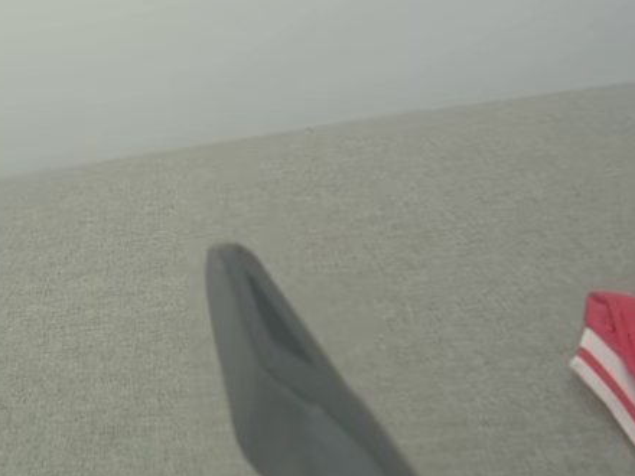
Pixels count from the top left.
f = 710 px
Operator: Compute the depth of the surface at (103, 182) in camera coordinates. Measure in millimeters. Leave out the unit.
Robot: 452
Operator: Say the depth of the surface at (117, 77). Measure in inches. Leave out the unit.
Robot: 25.4
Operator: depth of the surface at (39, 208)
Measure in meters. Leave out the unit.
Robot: 0.424
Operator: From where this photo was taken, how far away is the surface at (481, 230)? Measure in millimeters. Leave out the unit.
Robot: 364
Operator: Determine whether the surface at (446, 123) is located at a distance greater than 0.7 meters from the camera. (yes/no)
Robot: No
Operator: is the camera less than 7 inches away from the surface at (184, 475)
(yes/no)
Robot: No
